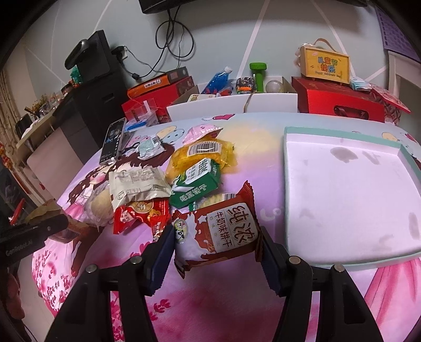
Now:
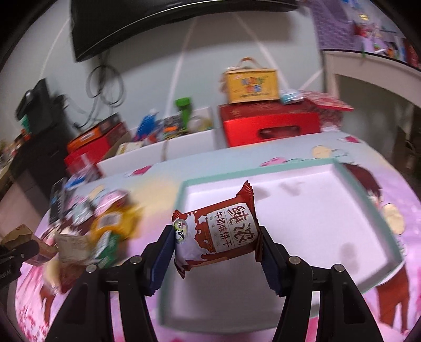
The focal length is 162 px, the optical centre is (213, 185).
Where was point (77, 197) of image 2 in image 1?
[139, 137]
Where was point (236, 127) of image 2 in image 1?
[314, 97]
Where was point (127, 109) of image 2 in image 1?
[196, 64]
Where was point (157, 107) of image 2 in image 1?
[231, 66]
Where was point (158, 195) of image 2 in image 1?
[250, 138]
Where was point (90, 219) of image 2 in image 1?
[163, 153]
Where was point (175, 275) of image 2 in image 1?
[286, 211]
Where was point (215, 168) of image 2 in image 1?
[304, 126]
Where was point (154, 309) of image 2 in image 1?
hidden
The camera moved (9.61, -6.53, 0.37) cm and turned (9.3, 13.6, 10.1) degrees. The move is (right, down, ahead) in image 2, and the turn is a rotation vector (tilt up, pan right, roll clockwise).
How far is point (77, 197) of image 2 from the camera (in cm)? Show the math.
Match in image 1: (139, 137)
Lens distortion: too large to triangulate
Estimated depth ≈ 38.2 cm
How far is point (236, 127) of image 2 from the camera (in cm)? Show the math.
Match in image 1: (314, 97)
Lens distortion: too large to triangulate
Estimated depth ≈ 44.8 cm
